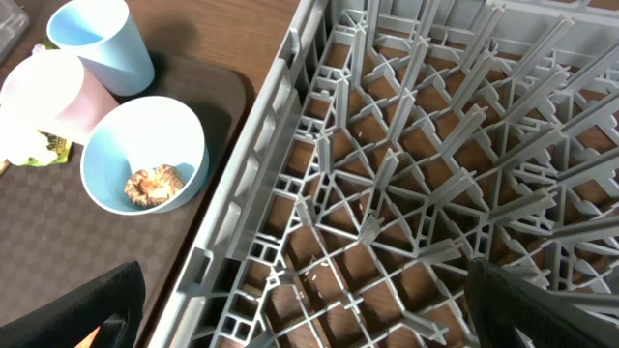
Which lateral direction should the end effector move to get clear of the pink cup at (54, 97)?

right

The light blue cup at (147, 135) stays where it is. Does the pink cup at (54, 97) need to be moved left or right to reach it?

right

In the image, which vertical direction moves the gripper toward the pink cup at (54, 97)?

up

